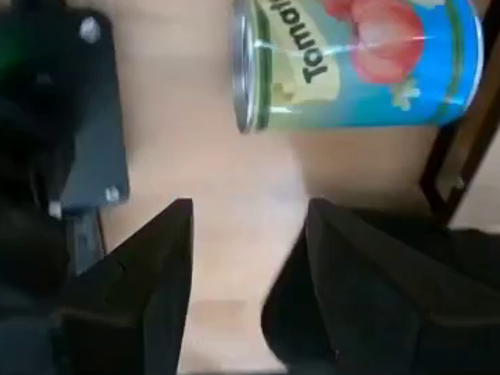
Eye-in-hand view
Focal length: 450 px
How much does the wrist need to advance for the fingertips to be even with the tomato can @ [355, 56]?
Answer:
about 8.6cm
need to line up on the tomato can @ [355, 56], how much each way
Answer:
right 5.0cm, up 2.4cm
